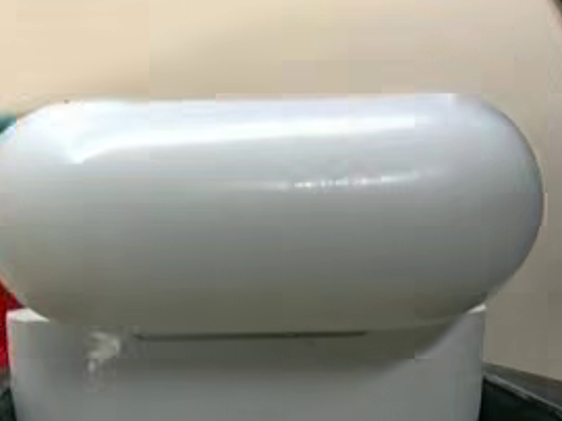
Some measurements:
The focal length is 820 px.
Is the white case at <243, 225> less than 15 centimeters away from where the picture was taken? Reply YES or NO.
YES

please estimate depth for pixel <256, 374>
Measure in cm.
8.1 centimeters

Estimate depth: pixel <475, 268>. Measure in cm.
7.7 centimeters

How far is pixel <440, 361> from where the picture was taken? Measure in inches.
3.3 inches

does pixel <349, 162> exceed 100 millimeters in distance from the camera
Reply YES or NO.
NO

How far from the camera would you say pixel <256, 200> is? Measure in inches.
2.9 inches

